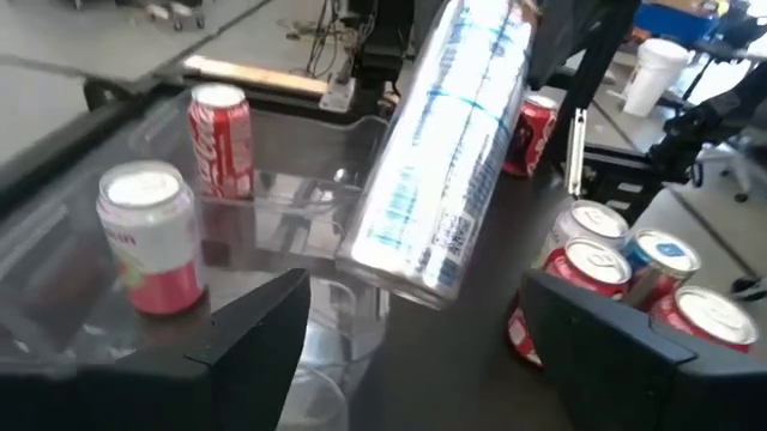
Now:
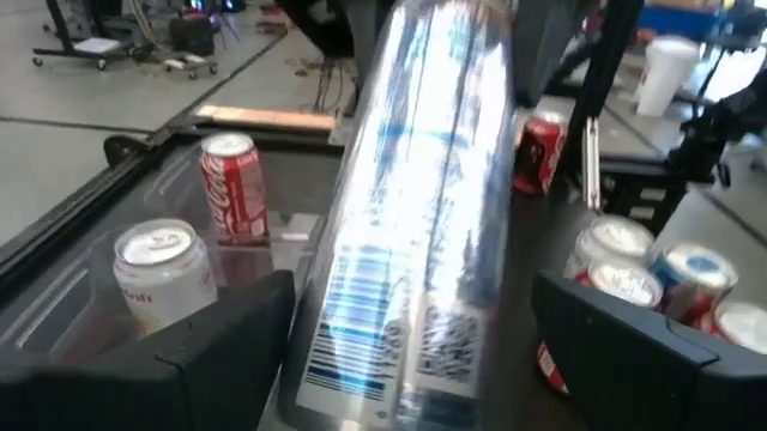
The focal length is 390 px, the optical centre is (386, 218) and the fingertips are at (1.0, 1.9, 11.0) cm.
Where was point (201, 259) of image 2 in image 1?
[188, 206]
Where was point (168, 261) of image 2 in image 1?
[153, 205]
